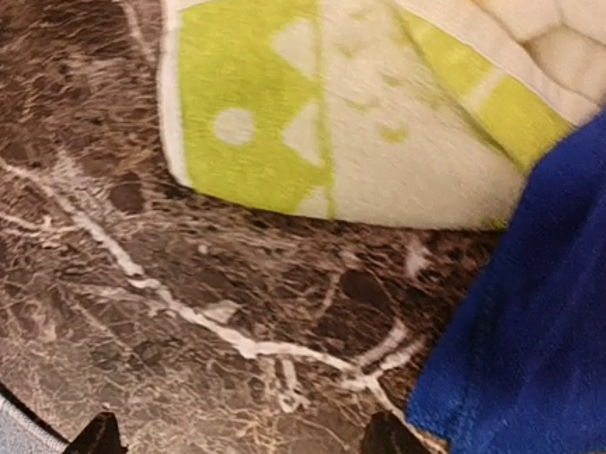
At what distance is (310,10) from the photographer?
16.1cm

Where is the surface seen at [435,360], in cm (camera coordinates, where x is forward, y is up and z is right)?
(16.6, -4.8, 4.8)

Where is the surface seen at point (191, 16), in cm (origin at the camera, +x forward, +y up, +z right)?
(16.0, 7.7, -3.9)

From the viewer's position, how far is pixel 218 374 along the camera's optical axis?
0.571 feet

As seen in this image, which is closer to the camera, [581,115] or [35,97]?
[581,115]

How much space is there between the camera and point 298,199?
17.0 cm

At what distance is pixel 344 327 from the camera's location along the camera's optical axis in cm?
17.4

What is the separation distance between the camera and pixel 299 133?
168 mm

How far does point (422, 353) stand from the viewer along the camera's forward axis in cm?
17.2

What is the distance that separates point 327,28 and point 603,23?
0.127 m

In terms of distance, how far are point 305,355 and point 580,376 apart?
0.352ft

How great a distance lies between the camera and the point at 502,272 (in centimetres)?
15.8

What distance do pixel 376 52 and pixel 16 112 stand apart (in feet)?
0.527

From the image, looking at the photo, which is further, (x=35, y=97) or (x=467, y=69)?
(x=35, y=97)

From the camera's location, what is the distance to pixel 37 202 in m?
0.183

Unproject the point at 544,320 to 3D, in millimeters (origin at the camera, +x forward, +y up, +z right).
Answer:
(148, -32, 83)

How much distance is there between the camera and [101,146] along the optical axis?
0.606 feet

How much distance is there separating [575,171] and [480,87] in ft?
0.147

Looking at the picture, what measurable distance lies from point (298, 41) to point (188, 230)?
3.21 inches

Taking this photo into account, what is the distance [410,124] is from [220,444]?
0.139 metres
